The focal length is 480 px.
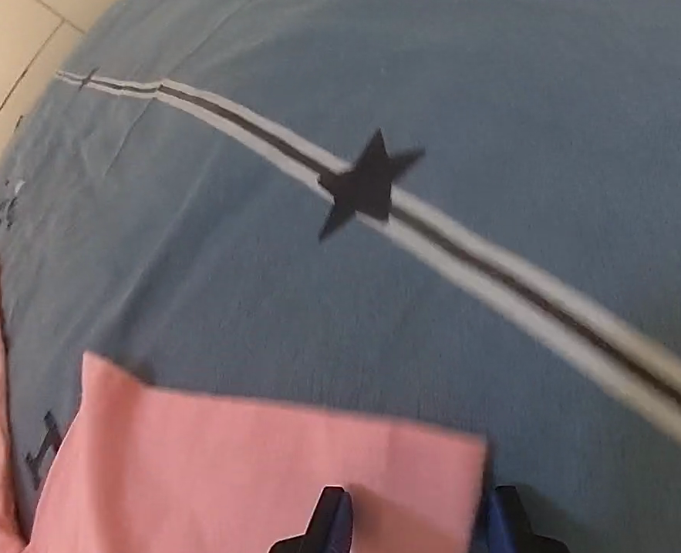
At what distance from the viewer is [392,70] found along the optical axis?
20.4cm

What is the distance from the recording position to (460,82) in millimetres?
180

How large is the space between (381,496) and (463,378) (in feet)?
0.13

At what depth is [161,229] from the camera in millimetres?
247

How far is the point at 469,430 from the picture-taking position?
0.396 ft

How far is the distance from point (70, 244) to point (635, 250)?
35.1 cm

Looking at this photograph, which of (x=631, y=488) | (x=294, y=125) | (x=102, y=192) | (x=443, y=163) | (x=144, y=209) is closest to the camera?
(x=631, y=488)

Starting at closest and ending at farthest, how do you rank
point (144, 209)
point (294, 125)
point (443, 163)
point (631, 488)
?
point (631, 488)
point (443, 163)
point (294, 125)
point (144, 209)

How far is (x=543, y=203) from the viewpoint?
0.459 feet

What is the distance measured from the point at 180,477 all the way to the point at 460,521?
10.6cm

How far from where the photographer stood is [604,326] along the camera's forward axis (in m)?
0.11

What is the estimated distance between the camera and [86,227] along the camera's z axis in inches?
12.30

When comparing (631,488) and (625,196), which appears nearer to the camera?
(631,488)

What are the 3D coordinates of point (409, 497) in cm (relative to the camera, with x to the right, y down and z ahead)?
(1.8, 5.9, 11.7)

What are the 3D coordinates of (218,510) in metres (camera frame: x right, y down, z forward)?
(-0.044, 0.077, 0.146)

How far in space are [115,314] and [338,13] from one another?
21.1 cm

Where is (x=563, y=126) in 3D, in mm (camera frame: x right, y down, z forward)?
(74, -56, 149)

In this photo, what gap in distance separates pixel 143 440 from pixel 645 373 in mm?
181

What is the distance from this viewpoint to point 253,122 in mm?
242

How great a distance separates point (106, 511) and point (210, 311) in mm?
96

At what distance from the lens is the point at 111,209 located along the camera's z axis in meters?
0.30

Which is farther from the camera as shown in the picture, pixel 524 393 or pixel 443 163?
pixel 443 163

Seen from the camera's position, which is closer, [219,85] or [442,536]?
[442,536]
